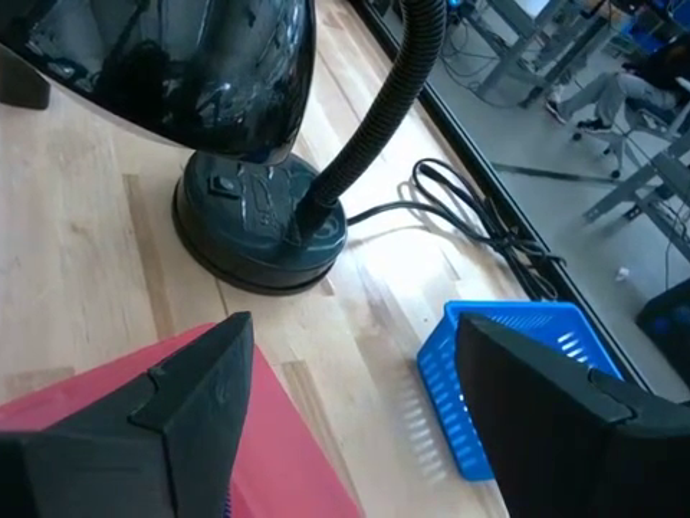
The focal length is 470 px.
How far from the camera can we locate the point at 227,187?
12.36 inches

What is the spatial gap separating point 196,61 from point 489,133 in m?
3.10

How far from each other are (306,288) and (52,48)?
0.746 feet

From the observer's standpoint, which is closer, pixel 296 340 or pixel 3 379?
pixel 3 379

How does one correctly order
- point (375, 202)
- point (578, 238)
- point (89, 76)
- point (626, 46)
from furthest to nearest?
1. point (626, 46)
2. point (578, 238)
3. point (375, 202)
4. point (89, 76)

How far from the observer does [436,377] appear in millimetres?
327

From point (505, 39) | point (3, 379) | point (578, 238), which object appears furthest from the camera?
point (505, 39)

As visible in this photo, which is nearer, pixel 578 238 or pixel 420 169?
pixel 420 169

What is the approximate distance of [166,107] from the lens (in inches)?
5.99

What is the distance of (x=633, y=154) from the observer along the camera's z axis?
129.07 inches

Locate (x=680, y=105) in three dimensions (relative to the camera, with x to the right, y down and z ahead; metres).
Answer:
(2.027, -0.926, 2.908)

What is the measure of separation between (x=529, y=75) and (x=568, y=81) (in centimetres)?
28.2

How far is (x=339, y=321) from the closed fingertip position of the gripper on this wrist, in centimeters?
22.7

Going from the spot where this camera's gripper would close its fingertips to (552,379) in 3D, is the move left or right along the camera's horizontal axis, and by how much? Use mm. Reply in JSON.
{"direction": "right", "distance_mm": 27}

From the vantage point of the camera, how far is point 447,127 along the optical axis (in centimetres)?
60.5

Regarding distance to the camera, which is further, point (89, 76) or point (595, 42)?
point (595, 42)

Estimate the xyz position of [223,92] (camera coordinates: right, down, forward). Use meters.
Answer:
(-0.043, -0.058, 0.161)

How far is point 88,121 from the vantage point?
1.071 feet

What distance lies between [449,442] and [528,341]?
25.6cm

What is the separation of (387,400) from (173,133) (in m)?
0.23

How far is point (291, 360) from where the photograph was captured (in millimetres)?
295

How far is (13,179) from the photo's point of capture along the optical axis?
0.885ft

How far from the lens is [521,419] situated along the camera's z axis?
0.08 m

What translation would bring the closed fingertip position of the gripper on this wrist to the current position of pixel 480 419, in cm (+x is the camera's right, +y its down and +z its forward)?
(2.2, 1.4, -1.5)

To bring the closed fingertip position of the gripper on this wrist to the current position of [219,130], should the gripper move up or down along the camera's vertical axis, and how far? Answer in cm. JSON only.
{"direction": "up", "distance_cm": 6.4}

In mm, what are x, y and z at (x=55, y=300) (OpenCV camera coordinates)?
(-155, 22, 242)

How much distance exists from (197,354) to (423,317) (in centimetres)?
31.6
